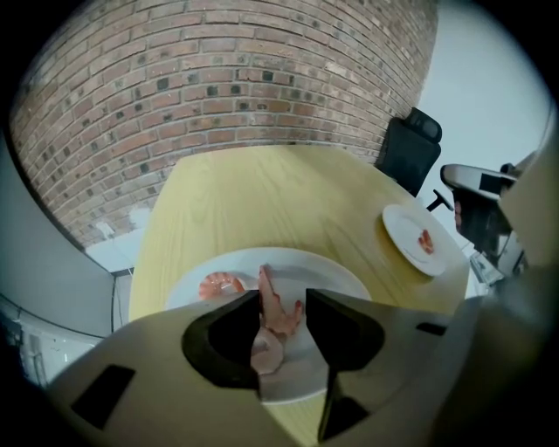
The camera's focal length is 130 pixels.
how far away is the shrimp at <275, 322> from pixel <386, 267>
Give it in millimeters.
The distance is about 150 millimeters.
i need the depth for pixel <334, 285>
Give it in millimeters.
Depth: 114 millimeters.
